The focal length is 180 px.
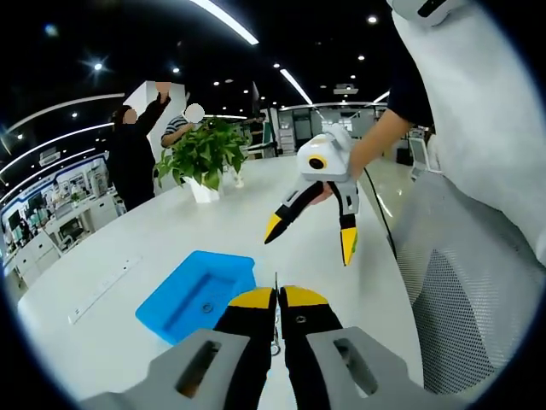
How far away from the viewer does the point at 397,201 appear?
2.162 metres

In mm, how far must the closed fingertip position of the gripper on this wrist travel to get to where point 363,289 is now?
182

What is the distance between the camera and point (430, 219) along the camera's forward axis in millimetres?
224

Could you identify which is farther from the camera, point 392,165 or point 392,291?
point 392,165

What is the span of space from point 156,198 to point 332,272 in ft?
3.636

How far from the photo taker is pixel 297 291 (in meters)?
0.100

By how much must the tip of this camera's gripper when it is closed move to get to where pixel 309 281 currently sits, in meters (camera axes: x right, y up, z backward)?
(0.049, -0.063, -0.152)

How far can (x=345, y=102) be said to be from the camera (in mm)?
4621

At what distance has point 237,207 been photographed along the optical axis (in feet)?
2.020

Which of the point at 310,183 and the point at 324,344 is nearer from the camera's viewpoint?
the point at 324,344

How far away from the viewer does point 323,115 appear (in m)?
4.907

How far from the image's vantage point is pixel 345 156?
247mm

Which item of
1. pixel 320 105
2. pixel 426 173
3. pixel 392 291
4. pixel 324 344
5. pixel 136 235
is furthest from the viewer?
pixel 320 105

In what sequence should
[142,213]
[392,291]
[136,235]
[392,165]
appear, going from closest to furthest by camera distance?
[392,291] < [136,235] < [142,213] < [392,165]

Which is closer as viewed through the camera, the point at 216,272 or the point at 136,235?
the point at 216,272

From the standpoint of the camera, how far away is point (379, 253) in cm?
29.4

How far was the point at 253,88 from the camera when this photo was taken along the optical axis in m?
1.623

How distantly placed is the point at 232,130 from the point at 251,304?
2.219ft

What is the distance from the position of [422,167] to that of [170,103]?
13.847 feet

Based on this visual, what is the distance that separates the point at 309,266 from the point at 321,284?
49 millimetres

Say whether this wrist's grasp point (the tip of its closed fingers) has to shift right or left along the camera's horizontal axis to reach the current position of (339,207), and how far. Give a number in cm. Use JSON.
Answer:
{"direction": "right", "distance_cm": 9.1}

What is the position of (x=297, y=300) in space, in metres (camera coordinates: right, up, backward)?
(0.012, -0.052, -0.090)

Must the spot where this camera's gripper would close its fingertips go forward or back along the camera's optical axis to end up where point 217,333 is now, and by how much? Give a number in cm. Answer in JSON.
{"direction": "back", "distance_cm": 6.0}

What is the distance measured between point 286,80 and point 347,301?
16.519 feet

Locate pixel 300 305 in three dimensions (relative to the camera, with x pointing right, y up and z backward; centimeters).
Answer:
(1.3, -5.2, -8.3)

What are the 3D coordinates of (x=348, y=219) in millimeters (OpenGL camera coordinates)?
(100, -20, -236)

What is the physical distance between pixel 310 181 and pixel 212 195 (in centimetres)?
53.0
